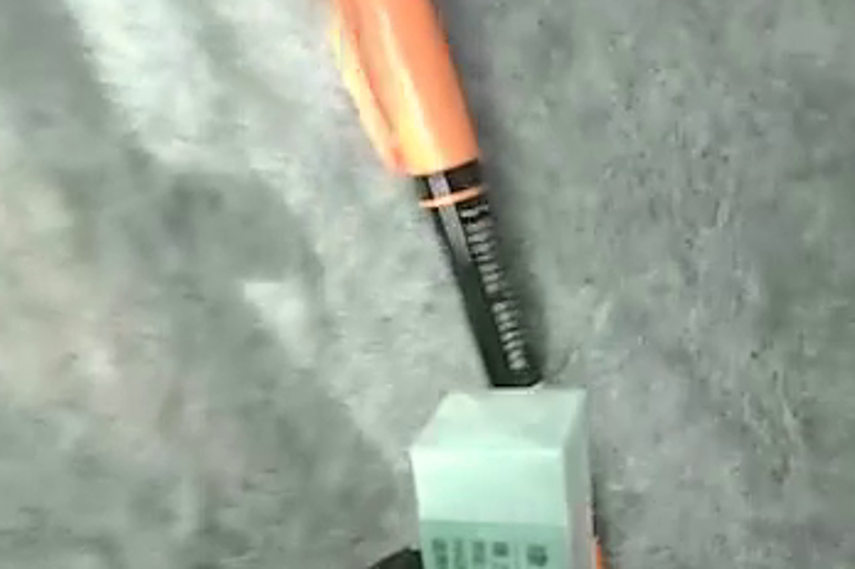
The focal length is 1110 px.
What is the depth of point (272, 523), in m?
0.217
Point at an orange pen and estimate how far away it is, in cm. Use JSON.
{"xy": [395, 60], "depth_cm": 17.4}
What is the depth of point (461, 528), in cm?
13.0
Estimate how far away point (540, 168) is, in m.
0.193
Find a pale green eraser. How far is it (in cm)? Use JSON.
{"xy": [498, 459], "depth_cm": 12.7}
